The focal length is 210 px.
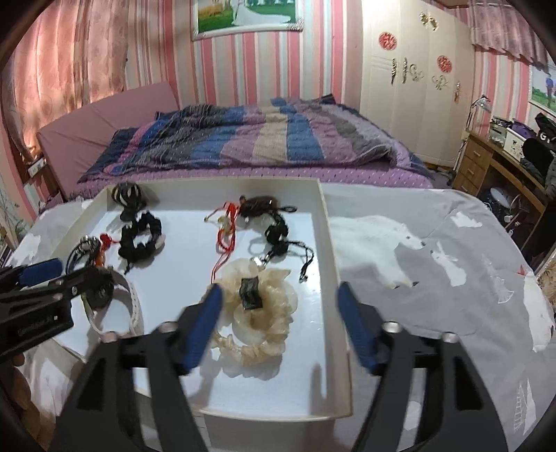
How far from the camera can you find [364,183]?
0.87 meters

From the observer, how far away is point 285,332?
0.424 ft

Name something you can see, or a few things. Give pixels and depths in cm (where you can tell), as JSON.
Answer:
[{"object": "wooden desk", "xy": [493, 167]}, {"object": "cream scrunchie", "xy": [259, 306], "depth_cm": 15.2}]

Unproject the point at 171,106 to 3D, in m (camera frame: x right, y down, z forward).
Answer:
(-1.370, -1.565, 2.177)

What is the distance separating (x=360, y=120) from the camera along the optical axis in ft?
4.79

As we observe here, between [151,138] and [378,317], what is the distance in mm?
1647

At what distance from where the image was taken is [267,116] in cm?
139.4

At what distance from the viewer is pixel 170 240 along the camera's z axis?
0.22 m

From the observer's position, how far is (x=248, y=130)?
122.0 cm

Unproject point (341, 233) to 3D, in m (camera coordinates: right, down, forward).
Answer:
(0.069, 0.006, 0.226)

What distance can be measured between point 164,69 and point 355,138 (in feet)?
8.68

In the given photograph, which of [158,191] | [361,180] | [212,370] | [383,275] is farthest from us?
[361,180]

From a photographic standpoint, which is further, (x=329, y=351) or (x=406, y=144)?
(x=406, y=144)

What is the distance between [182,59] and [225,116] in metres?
1.64

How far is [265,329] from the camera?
0.461 ft

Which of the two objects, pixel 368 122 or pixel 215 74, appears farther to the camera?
pixel 215 74

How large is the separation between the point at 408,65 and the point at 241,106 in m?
1.93

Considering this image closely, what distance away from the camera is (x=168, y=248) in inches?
8.36
